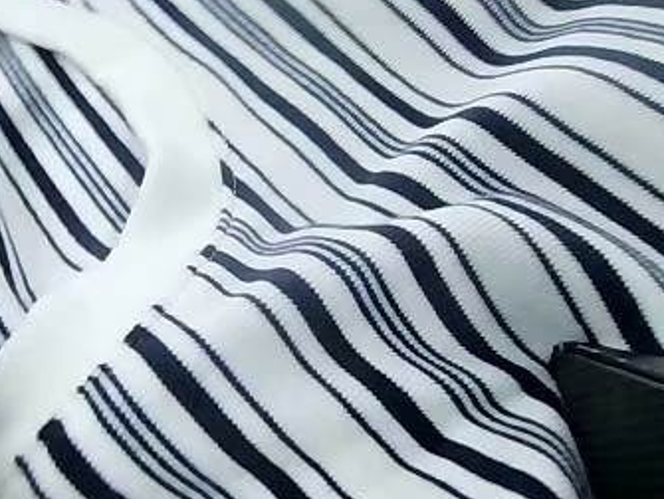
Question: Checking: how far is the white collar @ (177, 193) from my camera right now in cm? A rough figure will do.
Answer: Looking through the camera, the white collar @ (177, 193) is about 11 cm away.

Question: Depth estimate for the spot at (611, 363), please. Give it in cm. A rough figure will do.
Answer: The spot at (611, 363) lies at roughly 8 cm from the camera.

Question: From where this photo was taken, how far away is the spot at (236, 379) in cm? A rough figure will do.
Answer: The z-distance from the camera to the spot at (236, 379) is 8 cm.

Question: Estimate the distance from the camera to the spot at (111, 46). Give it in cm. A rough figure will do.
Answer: Seen from the camera, the spot at (111, 46) lies at a depth of 13 cm.

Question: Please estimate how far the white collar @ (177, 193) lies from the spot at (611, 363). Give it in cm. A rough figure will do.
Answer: A straight line from the white collar @ (177, 193) to the spot at (611, 363) would be 8 cm long.

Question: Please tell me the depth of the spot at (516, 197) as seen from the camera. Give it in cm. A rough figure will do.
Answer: From the lens, the spot at (516, 197) is about 10 cm away.

